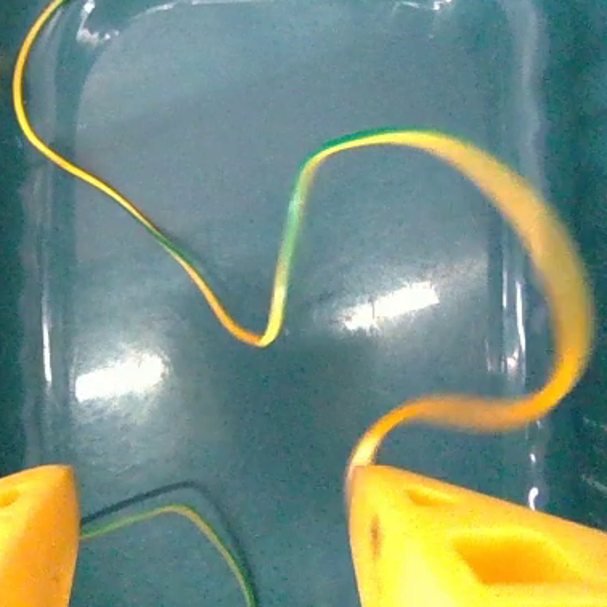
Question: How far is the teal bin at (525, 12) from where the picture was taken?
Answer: 156 mm

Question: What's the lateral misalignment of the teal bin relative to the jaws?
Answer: right 78 mm

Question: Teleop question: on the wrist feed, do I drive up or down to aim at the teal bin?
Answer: up

